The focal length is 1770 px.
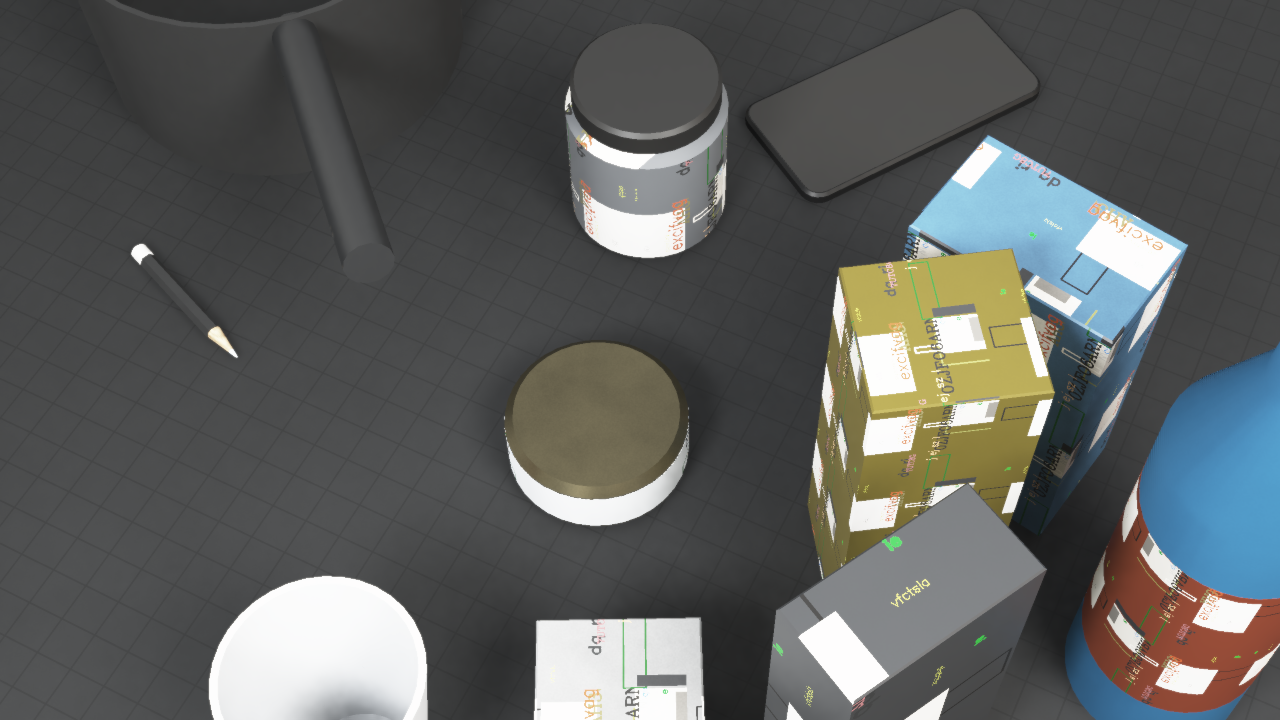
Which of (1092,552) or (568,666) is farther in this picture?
(1092,552)

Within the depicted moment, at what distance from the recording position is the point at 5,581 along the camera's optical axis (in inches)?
31.96

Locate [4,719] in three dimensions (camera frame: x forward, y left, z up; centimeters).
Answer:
(77.6, 27.8, -15.7)

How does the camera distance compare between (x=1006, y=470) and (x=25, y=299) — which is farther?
(x=25, y=299)

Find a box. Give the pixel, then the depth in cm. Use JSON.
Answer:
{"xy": [924, 396], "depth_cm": 63.3}

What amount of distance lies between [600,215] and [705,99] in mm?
86

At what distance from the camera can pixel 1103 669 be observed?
0.73 metres

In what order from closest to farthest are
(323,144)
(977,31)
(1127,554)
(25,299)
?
(1127,554) → (323,144) → (25,299) → (977,31)

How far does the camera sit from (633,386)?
0.82 m

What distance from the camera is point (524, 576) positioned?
0.81 meters

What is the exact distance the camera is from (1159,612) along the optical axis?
67.0 cm

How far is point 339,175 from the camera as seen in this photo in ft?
2.50

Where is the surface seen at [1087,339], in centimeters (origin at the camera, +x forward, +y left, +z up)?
(68.5, -17.3, 0.8)

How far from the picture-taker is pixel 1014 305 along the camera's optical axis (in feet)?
2.14

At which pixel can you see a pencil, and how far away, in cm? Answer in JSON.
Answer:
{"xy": [181, 296], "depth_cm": 88.5}

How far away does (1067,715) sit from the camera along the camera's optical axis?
768 mm

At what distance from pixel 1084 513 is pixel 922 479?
0.575ft

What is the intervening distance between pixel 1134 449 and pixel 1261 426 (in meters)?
0.26

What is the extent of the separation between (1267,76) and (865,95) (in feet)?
0.72
